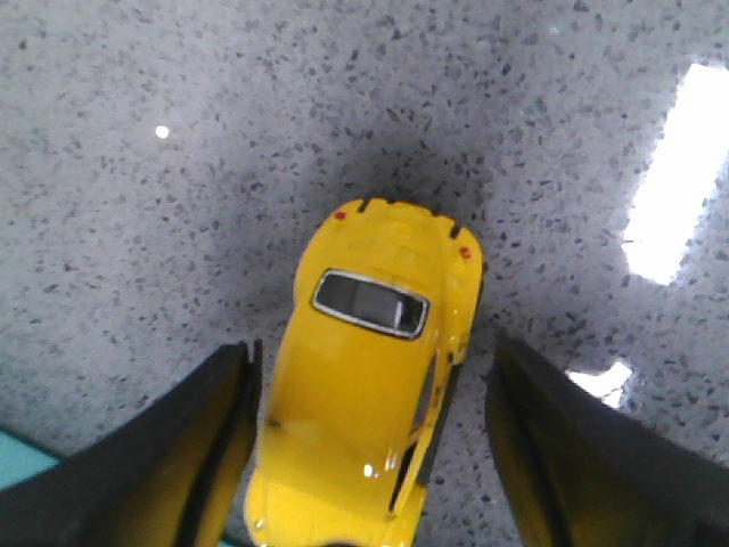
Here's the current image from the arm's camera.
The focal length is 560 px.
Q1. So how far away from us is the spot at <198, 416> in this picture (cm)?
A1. Its depth is about 8.6 cm.

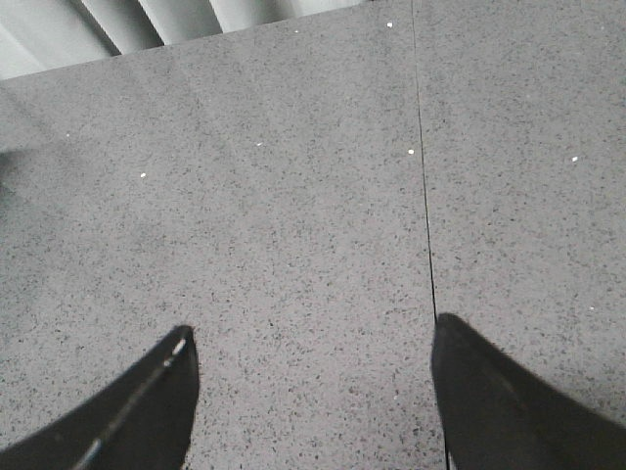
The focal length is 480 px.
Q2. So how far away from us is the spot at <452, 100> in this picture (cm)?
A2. Its depth is about 43.7 cm.

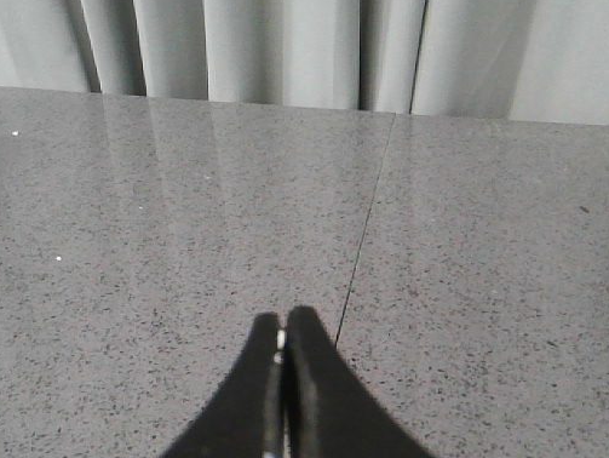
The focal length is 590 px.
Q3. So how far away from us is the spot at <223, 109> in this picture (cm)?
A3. Its depth is about 69.9 cm.

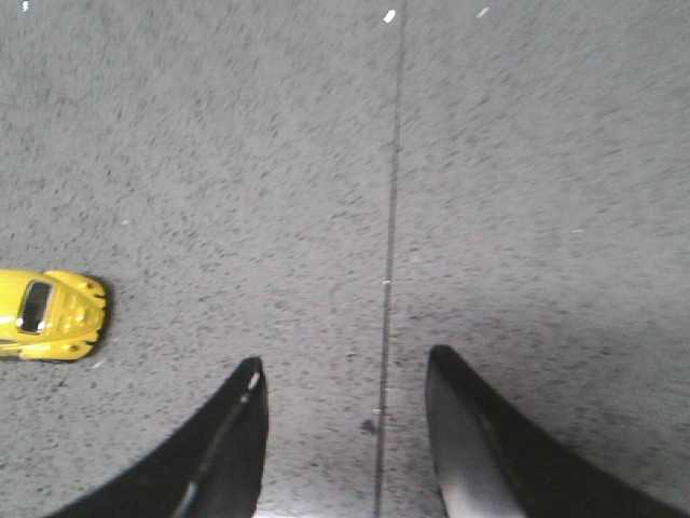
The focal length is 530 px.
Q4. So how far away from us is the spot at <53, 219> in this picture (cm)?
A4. Its depth is about 31.6 cm.

